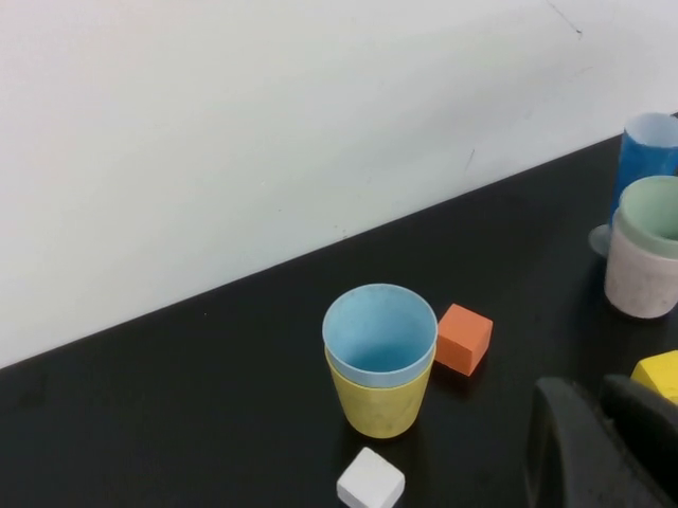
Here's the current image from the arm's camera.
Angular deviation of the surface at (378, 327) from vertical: 8 deg
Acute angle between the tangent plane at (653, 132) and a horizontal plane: 5 deg
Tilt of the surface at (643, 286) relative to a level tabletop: 83 deg
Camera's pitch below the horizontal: 43 deg
